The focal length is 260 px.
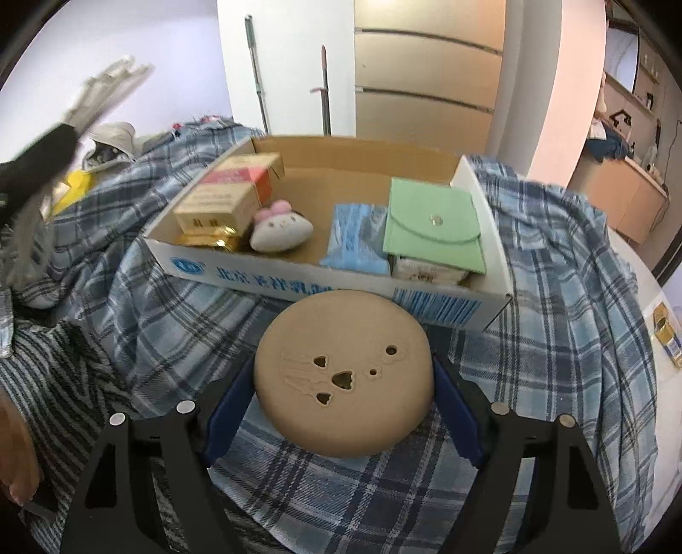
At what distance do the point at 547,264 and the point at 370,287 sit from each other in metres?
0.18

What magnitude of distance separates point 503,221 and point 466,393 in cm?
21.6

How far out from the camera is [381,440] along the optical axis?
8.6 centimetres

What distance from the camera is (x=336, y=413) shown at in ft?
0.30

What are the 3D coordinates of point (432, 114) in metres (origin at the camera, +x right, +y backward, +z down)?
(0.335, -0.761, -0.614)

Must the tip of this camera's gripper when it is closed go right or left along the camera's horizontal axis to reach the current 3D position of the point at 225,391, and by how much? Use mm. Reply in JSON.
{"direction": "left", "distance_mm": 42}

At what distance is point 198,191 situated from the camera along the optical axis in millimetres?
170

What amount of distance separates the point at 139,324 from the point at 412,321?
6.89 inches

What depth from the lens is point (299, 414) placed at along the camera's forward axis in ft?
0.30

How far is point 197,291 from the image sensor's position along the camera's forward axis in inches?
6.80

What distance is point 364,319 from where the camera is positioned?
11.9cm

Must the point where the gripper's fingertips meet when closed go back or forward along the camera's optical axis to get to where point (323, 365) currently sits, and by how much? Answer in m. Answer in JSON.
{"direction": "back", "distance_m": 0.021}

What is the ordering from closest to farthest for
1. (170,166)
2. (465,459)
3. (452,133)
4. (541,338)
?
1. (465,459)
2. (541,338)
3. (170,166)
4. (452,133)

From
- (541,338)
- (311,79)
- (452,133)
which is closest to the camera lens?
(541,338)

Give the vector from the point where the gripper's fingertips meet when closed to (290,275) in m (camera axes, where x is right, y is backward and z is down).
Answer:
(-0.027, -0.008, -0.041)

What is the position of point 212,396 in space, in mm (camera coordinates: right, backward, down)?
(-45, -78, 39)

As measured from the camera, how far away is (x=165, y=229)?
0.542 ft

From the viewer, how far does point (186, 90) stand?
1.95m

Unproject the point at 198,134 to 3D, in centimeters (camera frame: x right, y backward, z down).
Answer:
(-21.5, -30.8, -22.8)

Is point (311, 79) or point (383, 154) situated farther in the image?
point (311, 79)

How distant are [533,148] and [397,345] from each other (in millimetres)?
1222

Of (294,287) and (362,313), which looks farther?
(294,287)

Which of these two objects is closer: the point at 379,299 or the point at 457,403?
the point at 457,403

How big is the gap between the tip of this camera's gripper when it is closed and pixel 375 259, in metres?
0.06

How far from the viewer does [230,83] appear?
1204 mm

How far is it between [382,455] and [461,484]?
4.7cm

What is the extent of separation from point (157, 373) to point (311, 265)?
116 mm
